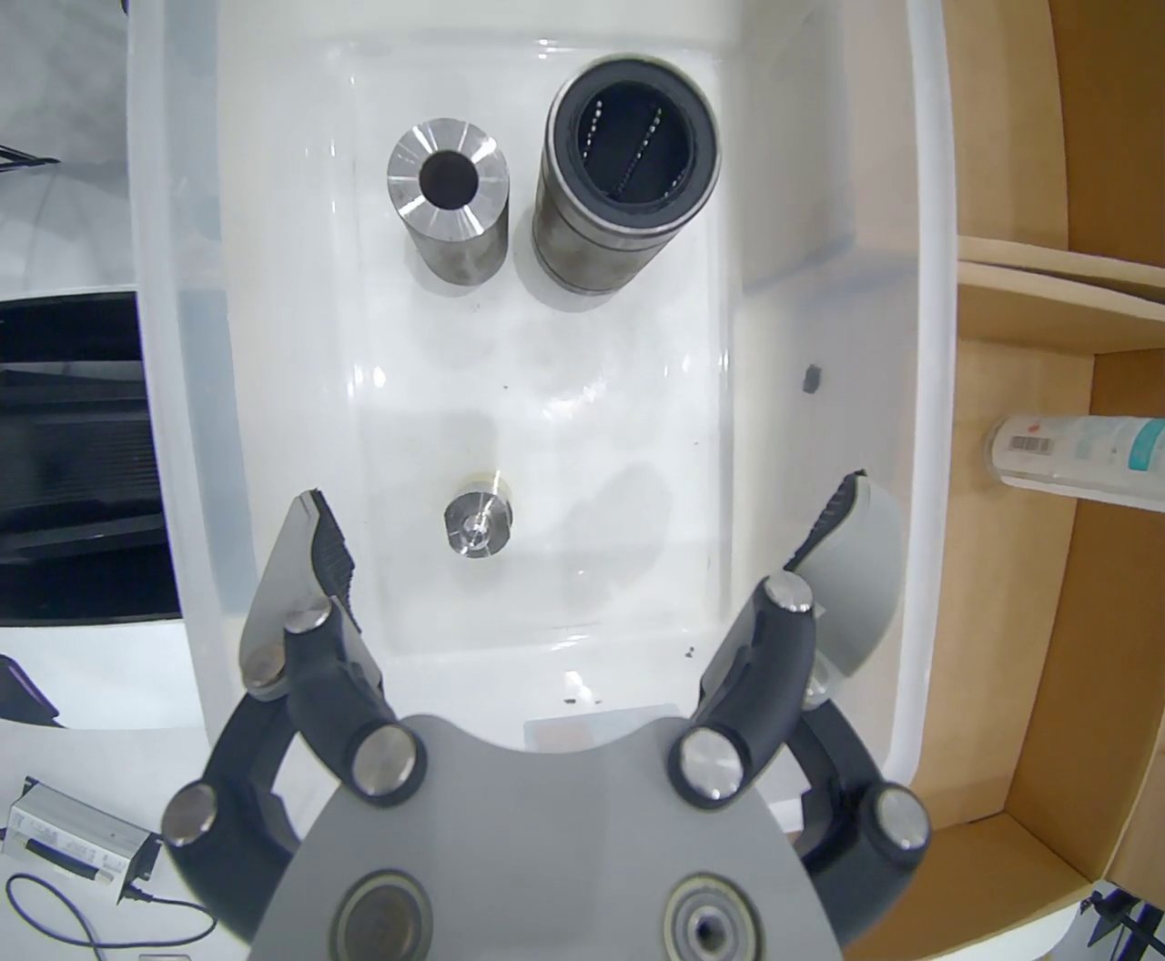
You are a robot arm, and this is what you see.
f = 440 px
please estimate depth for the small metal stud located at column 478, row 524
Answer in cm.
14.8 centimetres

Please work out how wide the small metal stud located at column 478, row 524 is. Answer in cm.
2.3 centimetres

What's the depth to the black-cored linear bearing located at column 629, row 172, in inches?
6.0 inches

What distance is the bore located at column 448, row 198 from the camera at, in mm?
141 millimetres

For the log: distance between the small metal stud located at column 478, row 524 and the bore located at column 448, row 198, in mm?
109 millimetres

